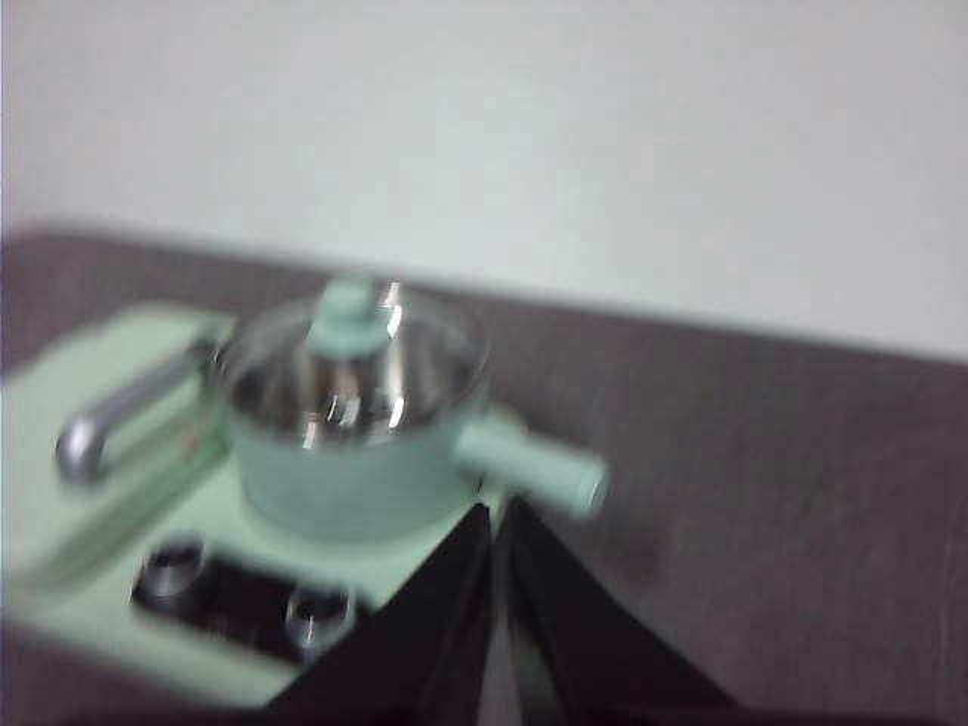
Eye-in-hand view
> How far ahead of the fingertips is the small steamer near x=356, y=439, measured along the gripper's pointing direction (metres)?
0.202 m
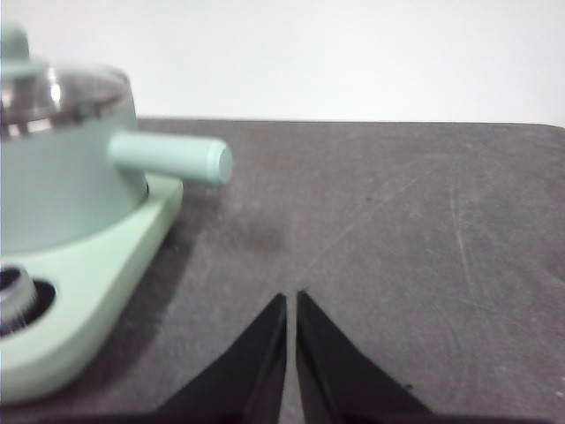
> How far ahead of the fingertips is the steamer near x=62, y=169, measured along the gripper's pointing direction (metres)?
0.150 m
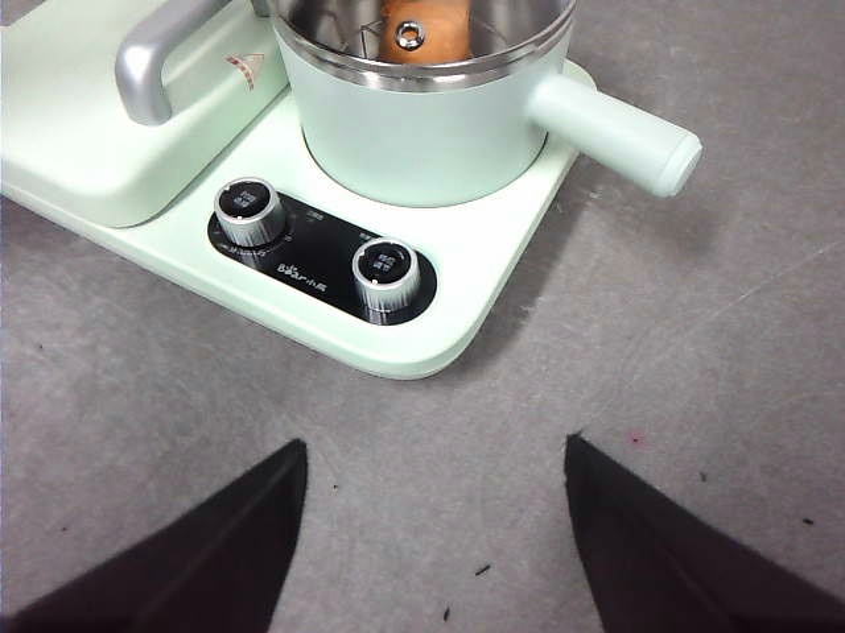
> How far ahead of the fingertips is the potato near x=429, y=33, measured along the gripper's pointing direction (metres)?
0.221 m
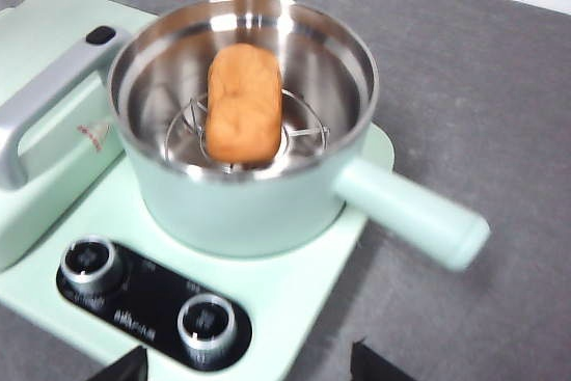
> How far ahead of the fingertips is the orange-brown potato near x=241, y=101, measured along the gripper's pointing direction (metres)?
0.178 m
